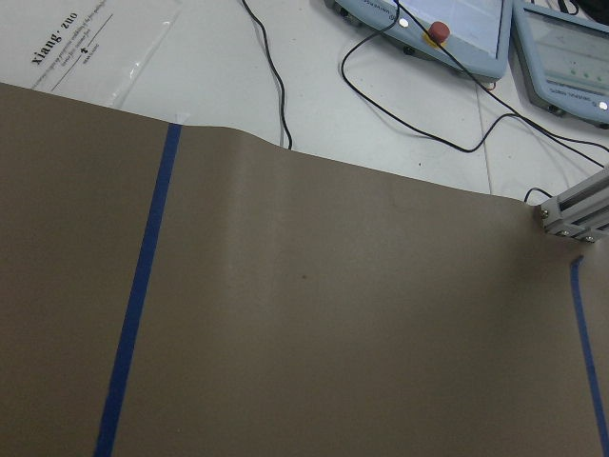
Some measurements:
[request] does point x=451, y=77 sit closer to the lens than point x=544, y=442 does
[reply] nope
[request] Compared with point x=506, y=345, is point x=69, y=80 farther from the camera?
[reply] yep
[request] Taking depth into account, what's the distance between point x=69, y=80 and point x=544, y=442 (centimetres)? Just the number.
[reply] 55
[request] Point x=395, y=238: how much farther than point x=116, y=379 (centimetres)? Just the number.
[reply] 11
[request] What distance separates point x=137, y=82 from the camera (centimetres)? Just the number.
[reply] 48
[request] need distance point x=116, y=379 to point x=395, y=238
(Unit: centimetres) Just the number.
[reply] 24
